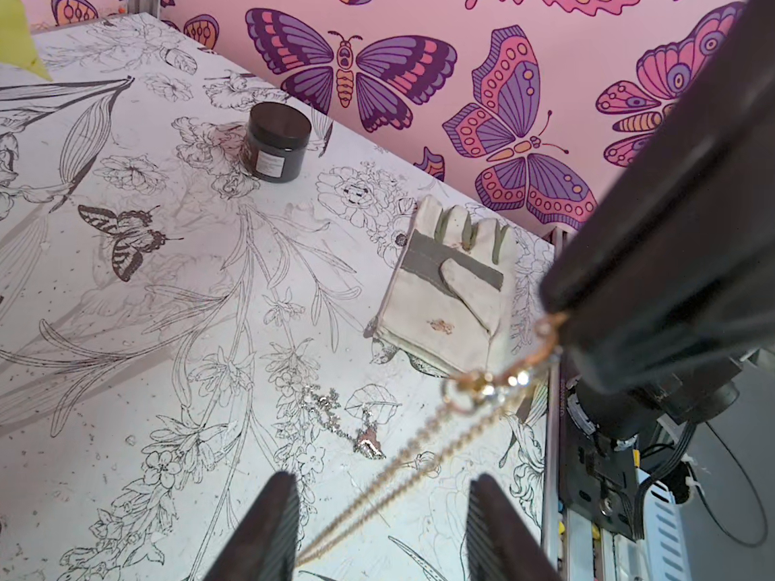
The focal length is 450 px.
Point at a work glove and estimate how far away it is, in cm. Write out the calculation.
Location: (453, 280)
Edge pixels: (396, 269), (511, 309)
Span in the image = √((511 - 396)² + (309 - 269)²) = 122 px
True span ≈ 13.9 cm
Distance = focal length · true span / span in the image = 450 · 13.9 / 122 = 51.3 cm
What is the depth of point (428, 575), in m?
0.297
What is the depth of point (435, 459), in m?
0.338
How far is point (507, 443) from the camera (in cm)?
38.9
